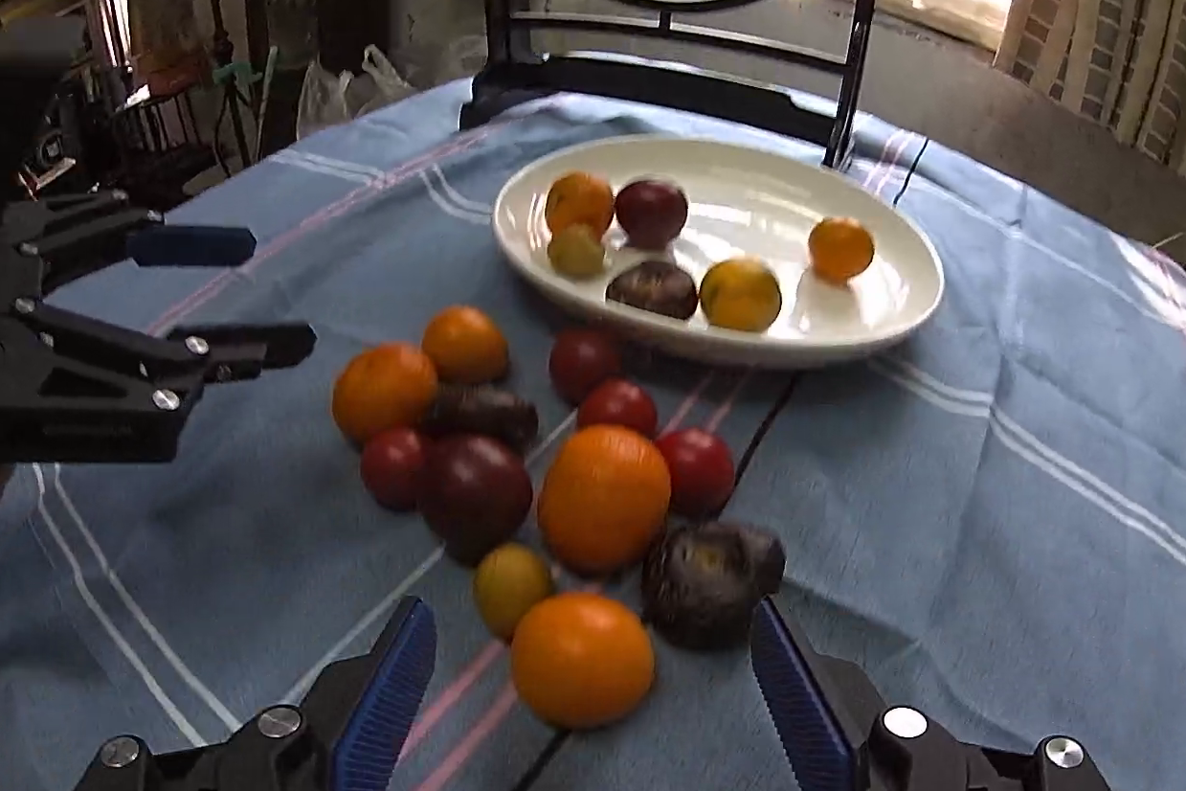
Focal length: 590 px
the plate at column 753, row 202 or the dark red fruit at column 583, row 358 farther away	plate
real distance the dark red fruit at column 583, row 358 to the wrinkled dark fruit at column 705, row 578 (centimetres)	11
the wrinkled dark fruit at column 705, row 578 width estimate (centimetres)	4
